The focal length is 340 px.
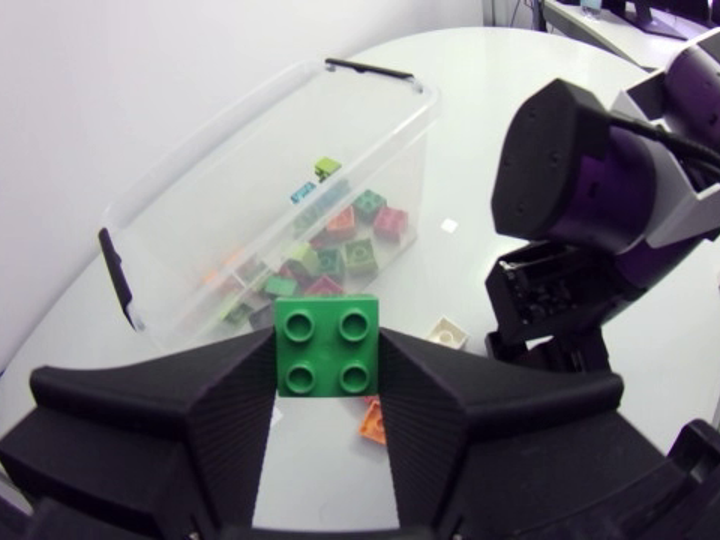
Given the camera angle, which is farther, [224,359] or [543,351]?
[543,351]

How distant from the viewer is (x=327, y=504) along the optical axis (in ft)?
0.82

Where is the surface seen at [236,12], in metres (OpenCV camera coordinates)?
(-0.215, -0.466, 0.456)

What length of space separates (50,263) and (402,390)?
66.7 centimetres

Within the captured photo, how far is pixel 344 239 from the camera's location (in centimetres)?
26.3

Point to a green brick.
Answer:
[329, 338]

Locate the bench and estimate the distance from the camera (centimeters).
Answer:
(462, 165), 43.2 centimeters

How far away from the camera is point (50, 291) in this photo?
44.6cm

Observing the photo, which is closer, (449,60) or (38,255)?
(38,255)

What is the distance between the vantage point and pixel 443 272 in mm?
355

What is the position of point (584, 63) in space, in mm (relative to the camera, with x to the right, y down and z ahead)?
(523, -442, 536)

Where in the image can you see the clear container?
(185, 210)

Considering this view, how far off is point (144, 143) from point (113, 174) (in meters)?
0.08

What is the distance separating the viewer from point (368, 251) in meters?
0.31

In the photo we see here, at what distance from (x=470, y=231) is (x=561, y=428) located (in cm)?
34.9

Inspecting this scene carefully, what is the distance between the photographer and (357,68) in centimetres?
27.7

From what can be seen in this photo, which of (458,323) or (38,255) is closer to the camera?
(458,323)

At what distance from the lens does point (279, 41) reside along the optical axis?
0.56m

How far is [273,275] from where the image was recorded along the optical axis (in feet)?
0.73

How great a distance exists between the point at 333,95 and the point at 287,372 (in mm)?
319
